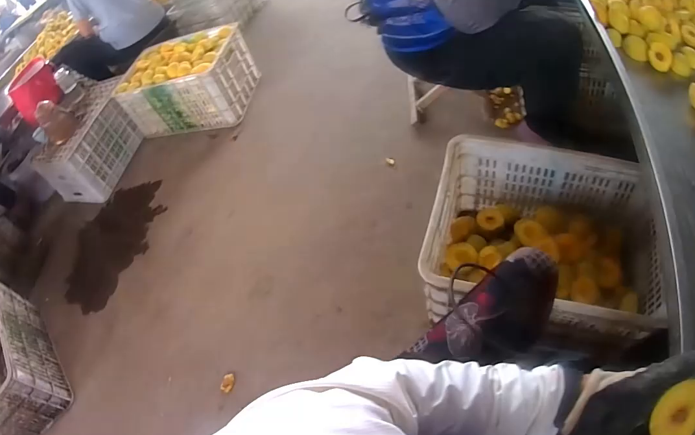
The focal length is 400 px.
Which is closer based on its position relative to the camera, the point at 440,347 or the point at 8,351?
the point at 440,347

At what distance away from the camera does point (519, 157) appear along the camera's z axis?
0.828m

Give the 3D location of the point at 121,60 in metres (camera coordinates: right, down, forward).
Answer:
(-1.202, -0.868, 1.791)

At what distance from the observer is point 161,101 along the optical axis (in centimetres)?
137.3

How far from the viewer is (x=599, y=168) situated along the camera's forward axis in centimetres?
75.8

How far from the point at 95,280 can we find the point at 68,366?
323 millimetres

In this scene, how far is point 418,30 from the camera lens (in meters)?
0.912

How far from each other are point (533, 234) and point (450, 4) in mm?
529

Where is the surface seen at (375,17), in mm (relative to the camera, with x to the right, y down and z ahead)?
(89, -523, 960)

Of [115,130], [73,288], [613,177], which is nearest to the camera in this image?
[613,177]

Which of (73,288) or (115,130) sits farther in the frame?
(115,130)

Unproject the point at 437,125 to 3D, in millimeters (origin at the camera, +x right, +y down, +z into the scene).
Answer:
(301, -297, 1265)

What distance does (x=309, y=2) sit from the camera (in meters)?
2.219

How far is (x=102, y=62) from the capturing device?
5.498ft

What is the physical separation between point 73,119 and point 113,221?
0.459 meters

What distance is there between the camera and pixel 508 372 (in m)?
0.317

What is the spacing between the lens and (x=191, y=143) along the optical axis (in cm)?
150.2

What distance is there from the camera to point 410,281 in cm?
99.7

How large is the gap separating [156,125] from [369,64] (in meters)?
0.945

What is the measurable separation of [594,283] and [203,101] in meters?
1.373

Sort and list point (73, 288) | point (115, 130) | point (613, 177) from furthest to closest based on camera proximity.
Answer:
1. point (115, 130)
2. point (73, 288)
3. point (613, 177)

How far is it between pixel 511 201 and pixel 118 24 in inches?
74.44
